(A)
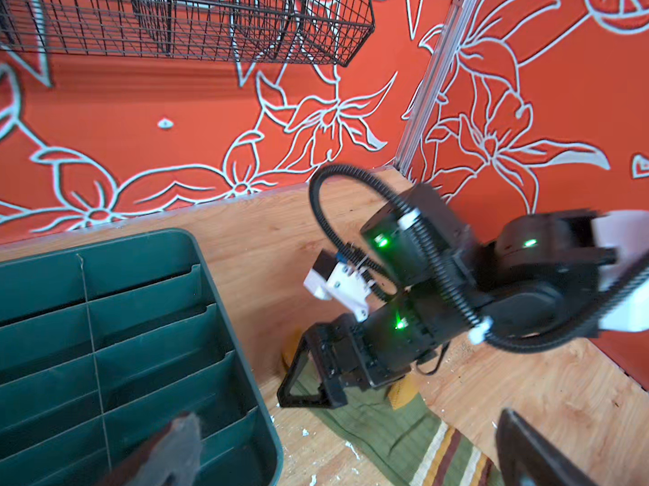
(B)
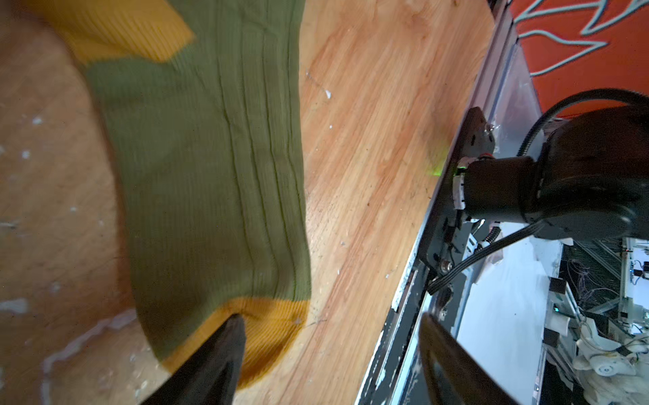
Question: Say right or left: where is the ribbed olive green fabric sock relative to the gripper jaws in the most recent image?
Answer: left

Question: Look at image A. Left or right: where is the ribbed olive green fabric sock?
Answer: right

